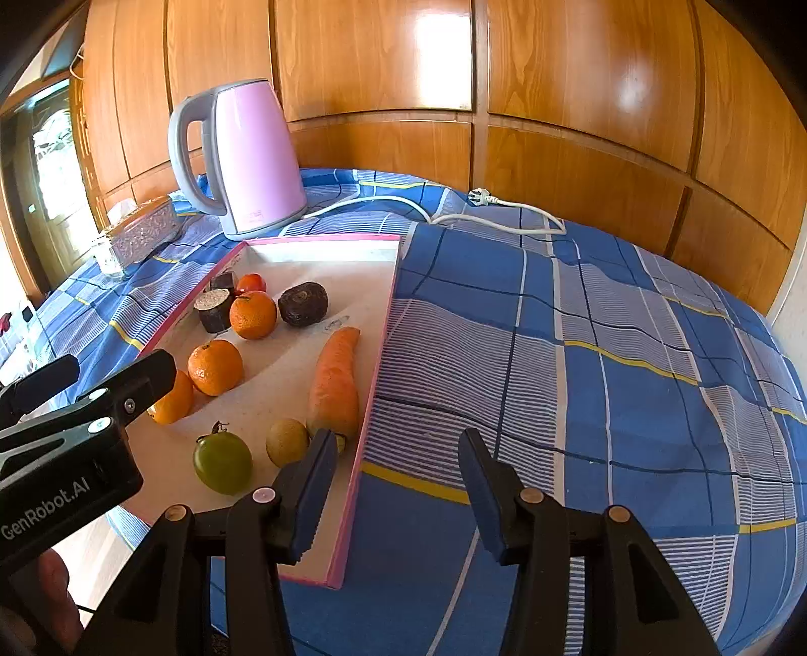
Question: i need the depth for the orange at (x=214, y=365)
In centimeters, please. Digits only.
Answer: 17.6

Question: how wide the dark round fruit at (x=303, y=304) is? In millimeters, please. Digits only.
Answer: 40

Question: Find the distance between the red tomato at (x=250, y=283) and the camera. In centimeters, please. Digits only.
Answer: 25.5

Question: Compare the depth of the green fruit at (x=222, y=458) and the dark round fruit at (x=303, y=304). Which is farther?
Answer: dark round fruit

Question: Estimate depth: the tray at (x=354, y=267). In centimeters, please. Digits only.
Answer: 30.5

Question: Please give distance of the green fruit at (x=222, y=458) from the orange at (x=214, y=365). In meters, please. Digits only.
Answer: 0.071

